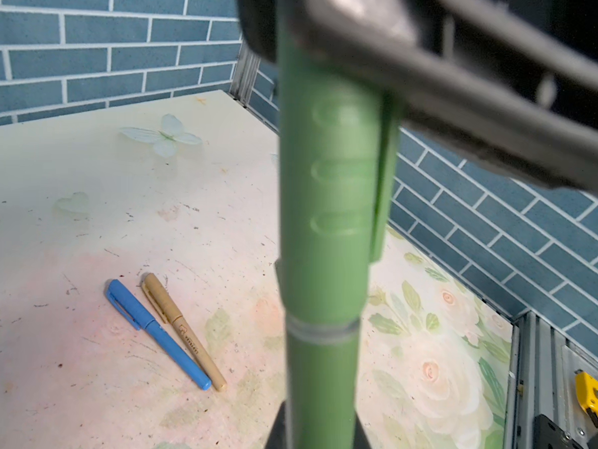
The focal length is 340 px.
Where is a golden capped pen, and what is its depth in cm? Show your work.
Position in the image: (186, 333)
Edges: (144, 276), (221, 390)
Apparent span = √((221 - 144)² + (390 - 276)²) = 138 px
Actual span ≈ 13.4 cm
Distance from the camera = focal length · actual span / apparent span = 340 · 13.4 / 138 = 33.0 cm
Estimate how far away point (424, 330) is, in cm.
48.1
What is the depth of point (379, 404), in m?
0.375
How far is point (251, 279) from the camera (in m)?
0.417
